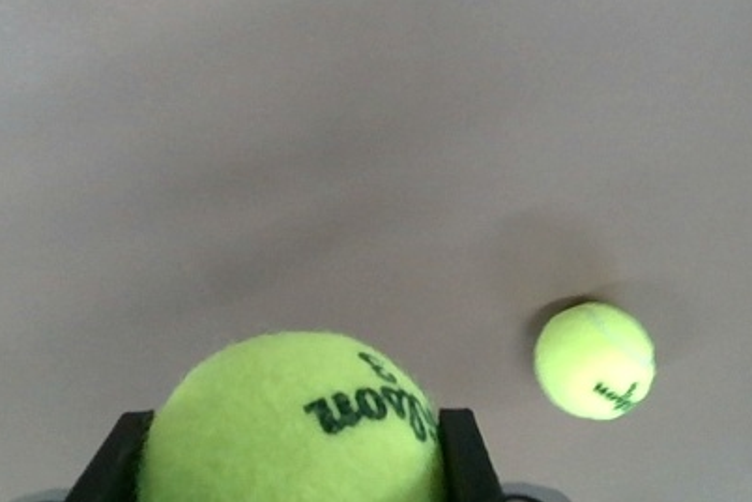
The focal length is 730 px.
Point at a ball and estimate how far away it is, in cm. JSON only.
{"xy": [290, 476], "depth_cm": 12.4}
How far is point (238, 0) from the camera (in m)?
0.412
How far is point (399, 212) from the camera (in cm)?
45.0
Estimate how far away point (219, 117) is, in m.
0.438
